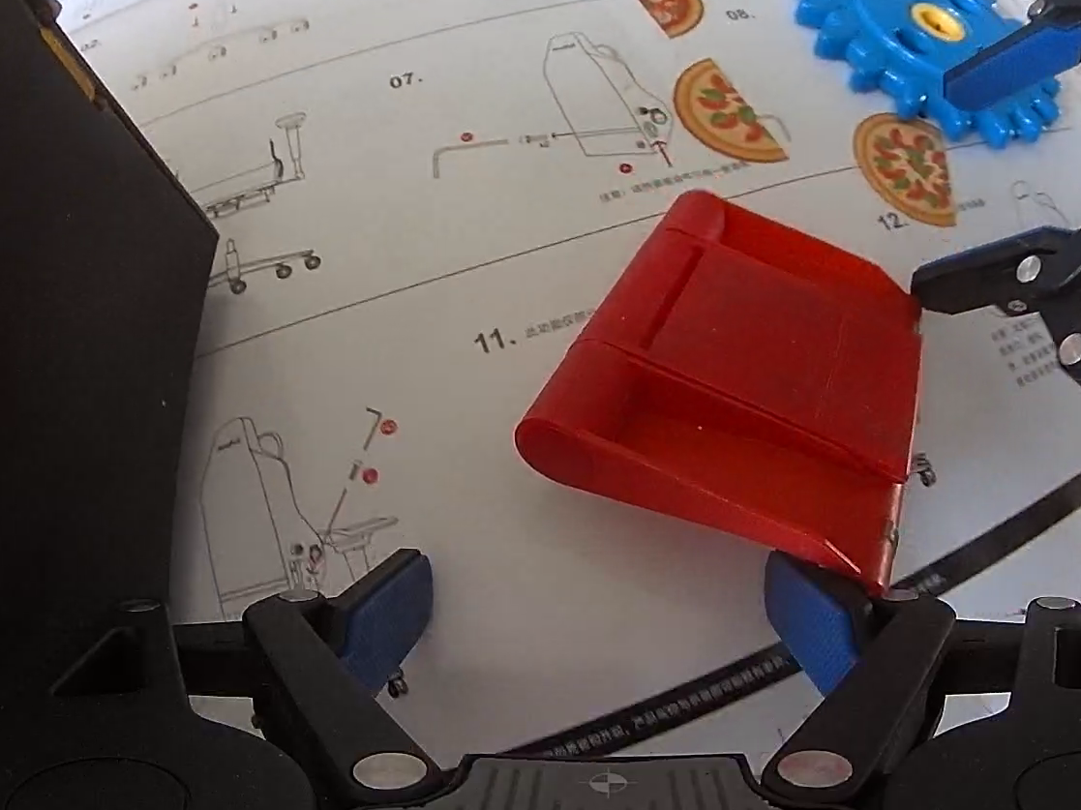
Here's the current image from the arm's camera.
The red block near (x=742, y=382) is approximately 7.4 centimetres in width.
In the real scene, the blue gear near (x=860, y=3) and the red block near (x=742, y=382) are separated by 19.9 centimetres, point to point.
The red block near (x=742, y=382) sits 14.7 centimetres from the camera.
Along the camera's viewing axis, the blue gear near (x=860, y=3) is 24.9 centimetres out.
